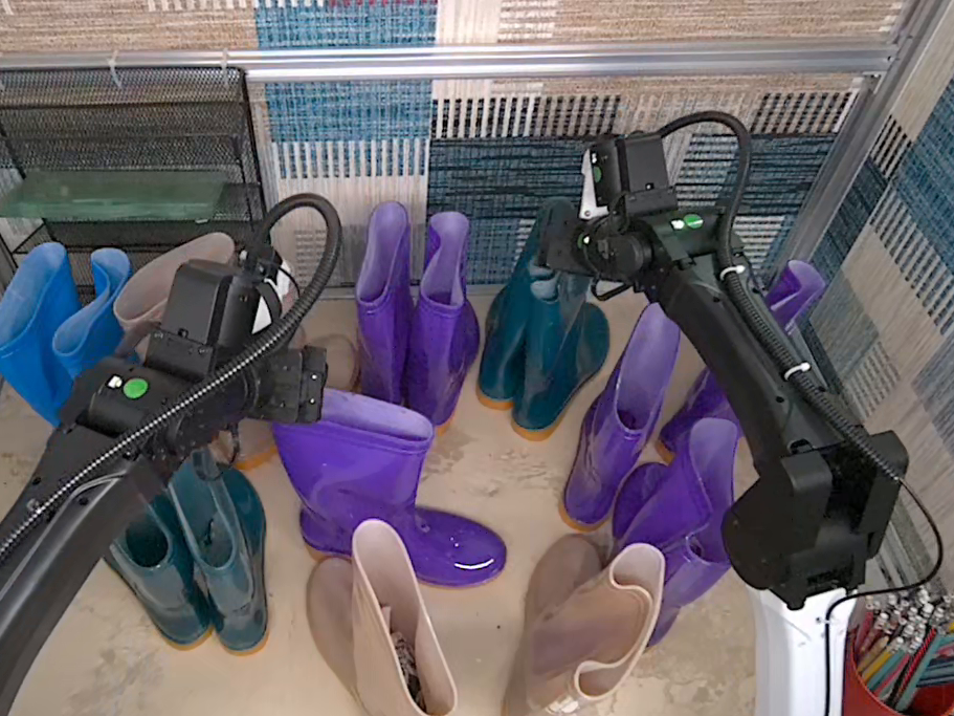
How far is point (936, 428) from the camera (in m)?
0.942
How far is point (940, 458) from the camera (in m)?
0.936
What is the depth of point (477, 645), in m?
0.915
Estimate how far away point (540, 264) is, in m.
0.839
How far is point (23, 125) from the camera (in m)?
1.036
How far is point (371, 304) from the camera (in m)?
0.861
